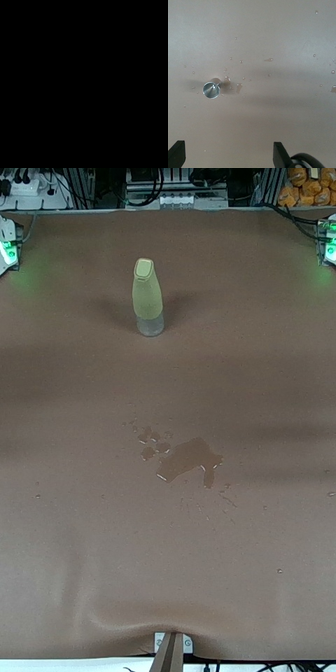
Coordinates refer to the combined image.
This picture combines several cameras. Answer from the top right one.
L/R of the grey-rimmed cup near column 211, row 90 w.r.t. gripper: Left.
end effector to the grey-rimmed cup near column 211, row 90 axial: 28 cm.
